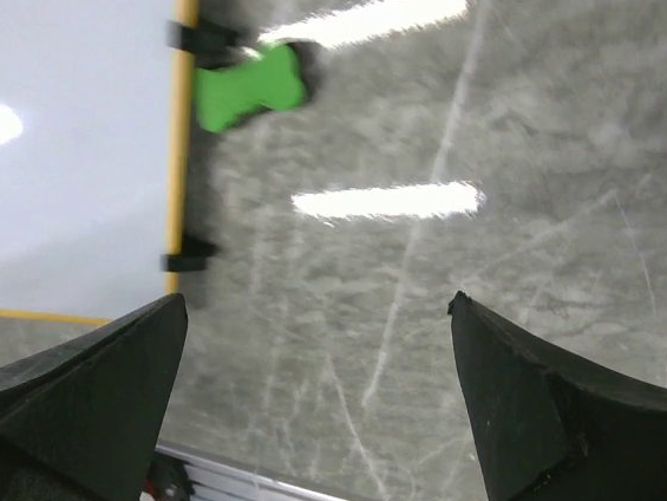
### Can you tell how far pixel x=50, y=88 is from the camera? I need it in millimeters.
~257 millimeters

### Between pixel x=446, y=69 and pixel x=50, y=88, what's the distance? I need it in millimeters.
~217 millimeters

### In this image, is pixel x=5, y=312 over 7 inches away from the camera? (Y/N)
Y

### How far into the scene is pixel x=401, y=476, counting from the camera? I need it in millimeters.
~366 millimeters

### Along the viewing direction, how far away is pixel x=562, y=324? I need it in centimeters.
~25.6 centimeters

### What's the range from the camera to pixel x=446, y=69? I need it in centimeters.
~22.7 centimeters

